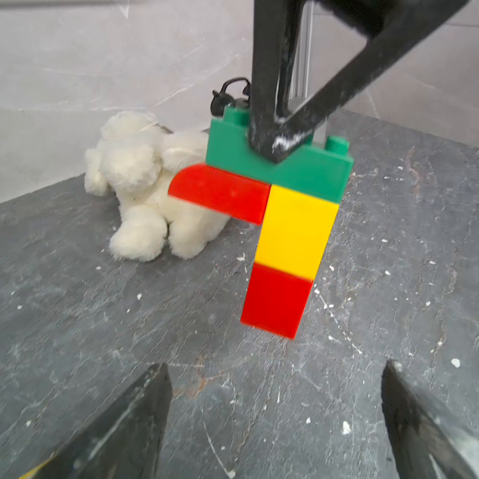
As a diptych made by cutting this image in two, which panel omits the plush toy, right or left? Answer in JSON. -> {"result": "right"}
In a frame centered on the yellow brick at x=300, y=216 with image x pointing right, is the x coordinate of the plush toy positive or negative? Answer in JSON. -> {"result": "negative"}
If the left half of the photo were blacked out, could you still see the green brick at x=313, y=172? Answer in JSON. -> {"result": "yes"}
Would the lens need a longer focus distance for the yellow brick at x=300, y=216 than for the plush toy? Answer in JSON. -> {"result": "no"}
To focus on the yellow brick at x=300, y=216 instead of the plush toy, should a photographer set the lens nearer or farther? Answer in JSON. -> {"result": "nearer"}
